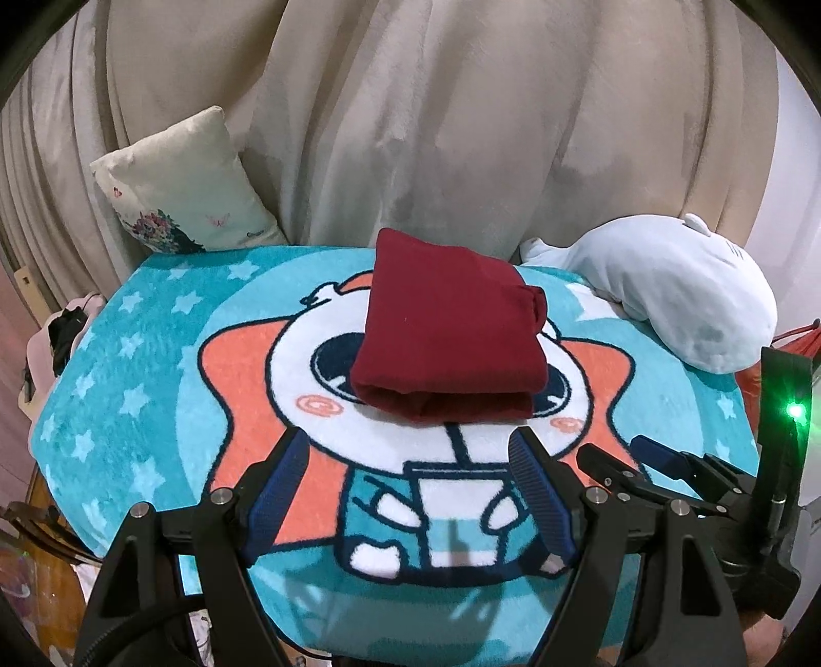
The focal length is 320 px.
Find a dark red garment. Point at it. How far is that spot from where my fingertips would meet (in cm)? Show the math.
Where the fingertips would meet: pixel (408, 426), depth ≈ 13.1 cm
Dark red garment: pixel (451, 348), depth ≈ 25.7 cm
Forward = object depth - fingertip depth = 25.7 - 13.1 = 12.6 cm
Right of the fingertips ≈ 3.5 cm
Down from the fingertips ≈ -3.2 cm
Total distance = sqrt(forward^2 + right^2 + down^2) = sqrt(12.6^2 + 3.5^2 + (-3.2)^2) = 13.5 cm
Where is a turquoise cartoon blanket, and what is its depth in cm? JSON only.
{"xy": [409, 552], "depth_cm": 21.5}
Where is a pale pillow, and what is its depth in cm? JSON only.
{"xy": [178, 188], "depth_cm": 32.4}
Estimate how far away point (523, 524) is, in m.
0.231
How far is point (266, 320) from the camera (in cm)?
37.7
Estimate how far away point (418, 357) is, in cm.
25.3
